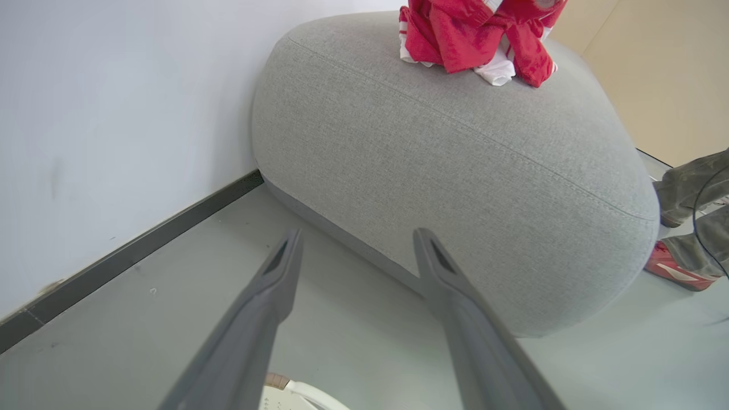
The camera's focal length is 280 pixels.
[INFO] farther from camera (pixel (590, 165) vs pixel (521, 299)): Pixel (521, 299).
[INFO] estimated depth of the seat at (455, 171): 30.2 centimeters.
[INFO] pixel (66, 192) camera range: 29.7 centimeters.
